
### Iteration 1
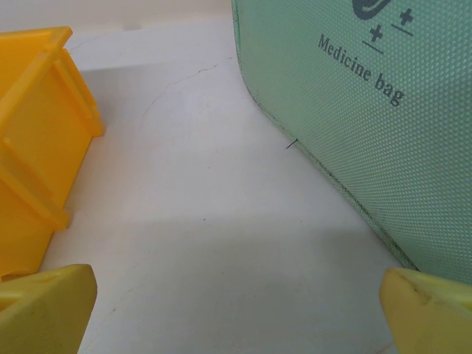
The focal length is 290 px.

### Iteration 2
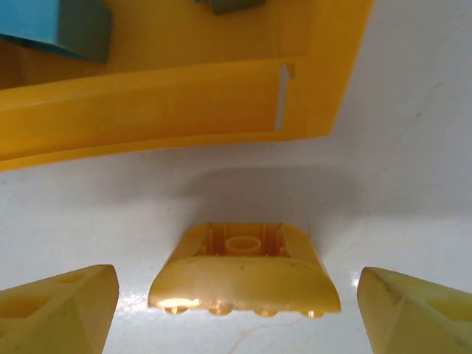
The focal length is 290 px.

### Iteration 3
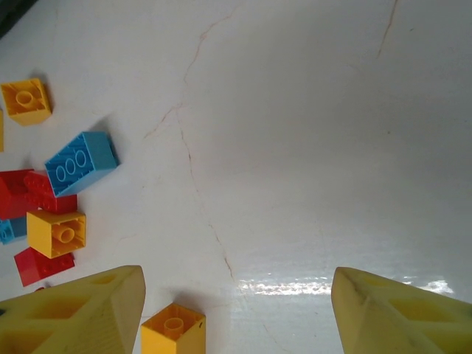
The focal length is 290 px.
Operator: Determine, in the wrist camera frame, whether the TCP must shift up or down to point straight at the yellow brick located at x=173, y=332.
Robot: down
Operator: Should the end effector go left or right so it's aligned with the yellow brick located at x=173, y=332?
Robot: left
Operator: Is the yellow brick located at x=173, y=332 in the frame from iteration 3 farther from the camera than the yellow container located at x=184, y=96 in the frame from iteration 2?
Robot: Yes
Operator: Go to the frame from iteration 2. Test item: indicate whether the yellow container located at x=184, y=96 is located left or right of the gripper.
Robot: left
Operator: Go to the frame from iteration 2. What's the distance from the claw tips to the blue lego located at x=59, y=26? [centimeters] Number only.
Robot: 9.1
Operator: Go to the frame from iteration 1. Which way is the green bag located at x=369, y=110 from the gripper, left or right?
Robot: right
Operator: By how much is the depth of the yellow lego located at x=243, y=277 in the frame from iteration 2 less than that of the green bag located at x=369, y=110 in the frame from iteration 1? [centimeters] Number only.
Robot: 4.2
